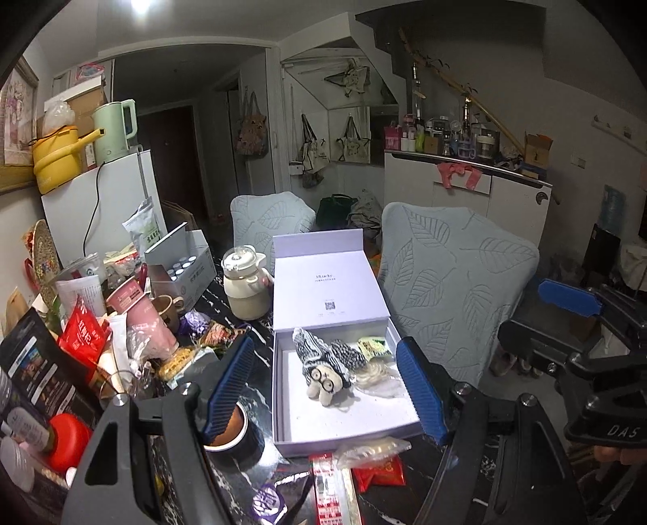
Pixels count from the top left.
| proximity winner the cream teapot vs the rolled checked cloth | the rolled checked cloth |
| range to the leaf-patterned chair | 23 in |
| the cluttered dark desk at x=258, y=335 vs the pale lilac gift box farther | the cluttered dark desk |
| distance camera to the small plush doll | 14 in |
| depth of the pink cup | 15 in |
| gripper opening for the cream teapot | 4 in |
